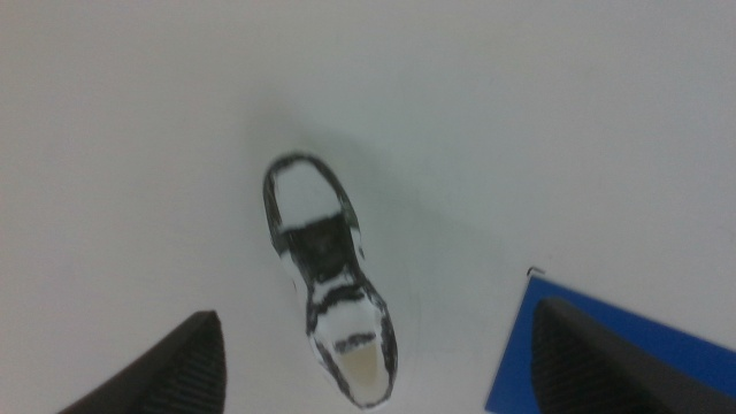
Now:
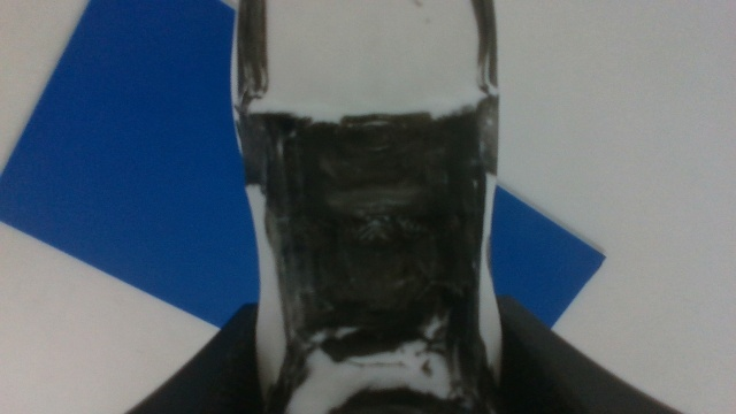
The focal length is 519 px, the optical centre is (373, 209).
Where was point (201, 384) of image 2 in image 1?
on the gripper
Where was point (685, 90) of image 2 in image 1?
out of view
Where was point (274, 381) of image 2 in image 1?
on the gripper
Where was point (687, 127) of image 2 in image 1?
out of view
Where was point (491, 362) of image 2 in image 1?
on the gripper
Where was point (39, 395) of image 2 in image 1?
out of view
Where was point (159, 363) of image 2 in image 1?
out of view
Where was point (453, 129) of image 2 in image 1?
moved
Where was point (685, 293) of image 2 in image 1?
out of view
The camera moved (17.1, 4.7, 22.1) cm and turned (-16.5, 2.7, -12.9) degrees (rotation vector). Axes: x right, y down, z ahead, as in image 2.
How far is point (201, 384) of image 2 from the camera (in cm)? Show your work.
Same point in image 1: it moves with the camera, so can't triangulate
Depth by eye ≈ 8.0 cm
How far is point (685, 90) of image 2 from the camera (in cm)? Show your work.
Same point in image 1: out of view, so can't triangulate
Depth by eye ≈ 18.8 cm
